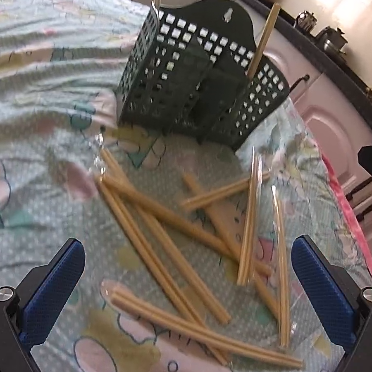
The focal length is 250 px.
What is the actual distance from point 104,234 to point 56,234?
3.7 cm

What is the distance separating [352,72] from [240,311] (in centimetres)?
133.9

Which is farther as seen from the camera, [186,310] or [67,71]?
[67,71]

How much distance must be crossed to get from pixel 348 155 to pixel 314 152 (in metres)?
0.17

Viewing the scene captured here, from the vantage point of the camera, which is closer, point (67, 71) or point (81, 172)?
point (81, 172)

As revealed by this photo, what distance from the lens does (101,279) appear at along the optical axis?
167 millimetres

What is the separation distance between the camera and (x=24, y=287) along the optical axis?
0.231 ft

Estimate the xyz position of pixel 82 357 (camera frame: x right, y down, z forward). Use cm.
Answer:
(-6.6, 11.1, 12.7)

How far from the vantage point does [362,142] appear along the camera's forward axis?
53.6 cm

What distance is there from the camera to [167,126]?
0.942 feet

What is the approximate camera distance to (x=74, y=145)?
21.7 cm

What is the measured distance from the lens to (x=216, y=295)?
0.20m

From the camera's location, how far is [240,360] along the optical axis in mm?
174

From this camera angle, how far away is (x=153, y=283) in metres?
0.18

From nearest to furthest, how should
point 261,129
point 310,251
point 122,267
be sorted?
point 310,251 < point 122,267 < point 261,129

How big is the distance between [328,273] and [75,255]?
4.14 inches

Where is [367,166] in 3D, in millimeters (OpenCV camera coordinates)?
(143, -14, 163)

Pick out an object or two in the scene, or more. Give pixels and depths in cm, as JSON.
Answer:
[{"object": "rack", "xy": [201, 74], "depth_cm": 23.2}]
